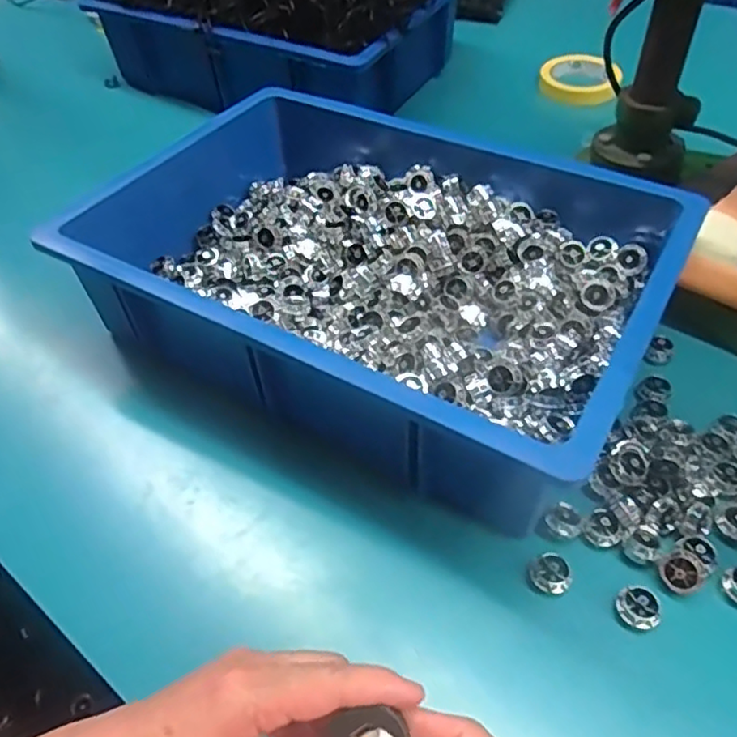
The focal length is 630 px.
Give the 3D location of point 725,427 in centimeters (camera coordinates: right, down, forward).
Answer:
(27.4, 4.5, 48.5)

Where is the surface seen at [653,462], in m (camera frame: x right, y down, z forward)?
(0.199, 0.065, 0.440)

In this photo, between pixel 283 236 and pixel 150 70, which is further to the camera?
pixel 150 70

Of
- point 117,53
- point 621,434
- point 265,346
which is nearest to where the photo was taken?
point 265,346

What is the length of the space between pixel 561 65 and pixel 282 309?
0.680 meters

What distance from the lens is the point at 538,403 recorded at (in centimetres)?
45.0

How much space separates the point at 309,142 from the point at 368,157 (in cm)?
6.5

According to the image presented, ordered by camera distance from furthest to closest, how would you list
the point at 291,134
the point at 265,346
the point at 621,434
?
the point at 291,134 > the point at 621,434 > the point at 265,346

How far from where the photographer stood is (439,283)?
1.826 ft

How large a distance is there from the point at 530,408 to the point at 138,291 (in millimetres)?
296

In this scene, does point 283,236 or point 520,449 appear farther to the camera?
point 283,236

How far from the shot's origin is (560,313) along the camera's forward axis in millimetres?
526

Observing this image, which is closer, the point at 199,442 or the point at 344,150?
the point at 199,442

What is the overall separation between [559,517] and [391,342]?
0.179 m

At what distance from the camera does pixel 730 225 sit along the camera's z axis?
56.2 cm

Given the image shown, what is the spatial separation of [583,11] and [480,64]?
0.192 metres

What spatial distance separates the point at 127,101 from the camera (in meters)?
0.984

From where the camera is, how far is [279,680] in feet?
0.877

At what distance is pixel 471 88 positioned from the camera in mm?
943

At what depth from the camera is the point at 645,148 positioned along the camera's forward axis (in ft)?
2.141

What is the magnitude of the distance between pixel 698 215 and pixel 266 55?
53.5 cm

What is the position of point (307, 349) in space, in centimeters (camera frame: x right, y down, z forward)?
(-4.0, -1.2, 40.9)

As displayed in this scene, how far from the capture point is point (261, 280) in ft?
1.932
